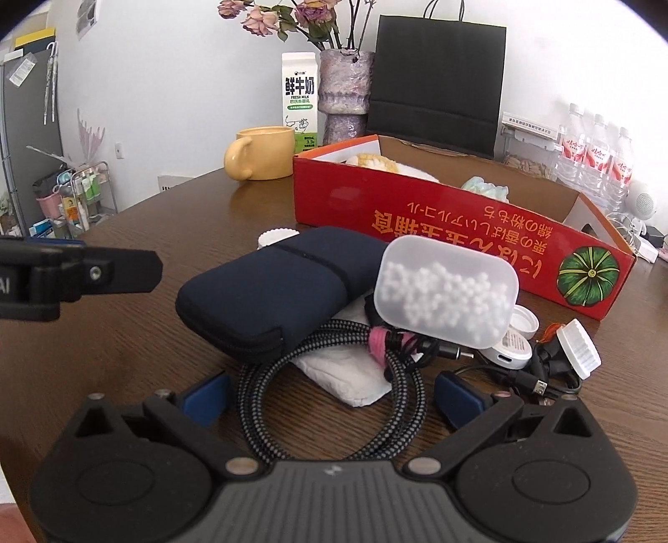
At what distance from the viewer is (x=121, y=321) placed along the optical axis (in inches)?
7.49

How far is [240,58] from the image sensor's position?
2.215 feet

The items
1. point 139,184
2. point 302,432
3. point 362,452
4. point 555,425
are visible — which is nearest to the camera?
point 555,425

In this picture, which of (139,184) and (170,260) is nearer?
(170,260)

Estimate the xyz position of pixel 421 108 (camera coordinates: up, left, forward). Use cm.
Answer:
(36.4, -16.5, 48.9)

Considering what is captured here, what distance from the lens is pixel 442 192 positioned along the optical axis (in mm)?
225

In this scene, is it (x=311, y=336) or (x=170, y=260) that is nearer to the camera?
(x=311, y=336)

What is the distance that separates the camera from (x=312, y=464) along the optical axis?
0.056m

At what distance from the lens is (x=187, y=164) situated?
0.999 m

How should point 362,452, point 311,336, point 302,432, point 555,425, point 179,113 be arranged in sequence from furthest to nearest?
point 179,113, point 311,336, point 302,432, point 362,452, point 555,425

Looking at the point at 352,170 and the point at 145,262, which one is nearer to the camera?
the point at 145,262

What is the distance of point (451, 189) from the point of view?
22.0 centimetres

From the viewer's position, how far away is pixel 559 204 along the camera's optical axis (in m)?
0.348

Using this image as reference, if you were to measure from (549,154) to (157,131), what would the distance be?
1321mm

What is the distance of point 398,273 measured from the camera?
13.7 centimetres

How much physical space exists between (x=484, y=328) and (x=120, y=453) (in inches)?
5.58

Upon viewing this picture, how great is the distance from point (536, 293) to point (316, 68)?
0.570 m

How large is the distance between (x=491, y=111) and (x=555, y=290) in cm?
39.6

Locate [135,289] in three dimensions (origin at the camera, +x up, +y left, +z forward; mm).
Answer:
(5, 84, 112)

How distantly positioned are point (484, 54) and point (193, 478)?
638 mm

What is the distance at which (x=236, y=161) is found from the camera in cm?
39.1

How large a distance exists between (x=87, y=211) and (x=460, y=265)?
186.3 cm

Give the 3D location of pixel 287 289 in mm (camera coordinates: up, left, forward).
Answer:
(6, 23, 147)
